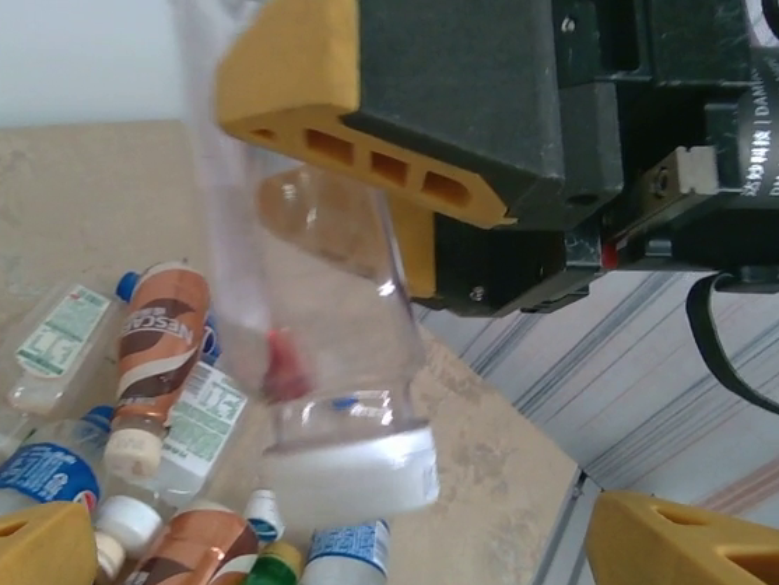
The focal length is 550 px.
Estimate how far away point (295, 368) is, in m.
0.121
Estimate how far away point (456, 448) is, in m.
0.558
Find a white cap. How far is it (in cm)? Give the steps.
Position in the image: (127, 519)
Edge pixels: (105, 502), (151, 541)
Apparent span = √((151 − 105)² + (541 − 502)²) = 60 px
Real span ≈ 3.6 cm
Depth = focal length × real span / apparent span = 550 × 3.6 / 60 = 33.0 cm
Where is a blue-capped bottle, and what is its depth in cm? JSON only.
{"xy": [55, 468], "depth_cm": 29.9}
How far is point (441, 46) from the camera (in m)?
0.090
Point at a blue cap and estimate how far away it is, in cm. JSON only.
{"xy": [99, 416], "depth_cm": 35.8}
